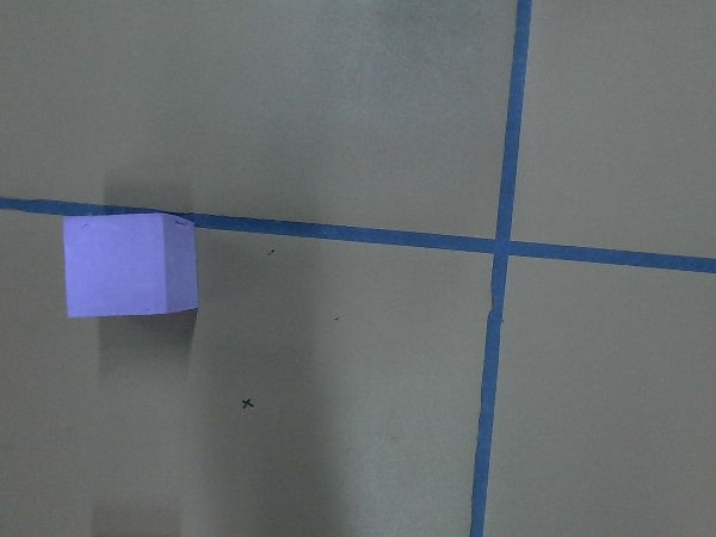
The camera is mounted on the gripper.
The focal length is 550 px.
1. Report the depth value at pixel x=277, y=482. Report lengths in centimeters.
about 38.7 cm
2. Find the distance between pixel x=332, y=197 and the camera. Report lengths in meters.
about 0.387 m
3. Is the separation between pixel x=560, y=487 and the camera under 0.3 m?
no
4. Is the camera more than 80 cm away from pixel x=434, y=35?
no
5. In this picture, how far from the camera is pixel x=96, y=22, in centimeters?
about 38.9 cm
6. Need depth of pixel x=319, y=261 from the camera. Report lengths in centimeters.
about 38.7 cm
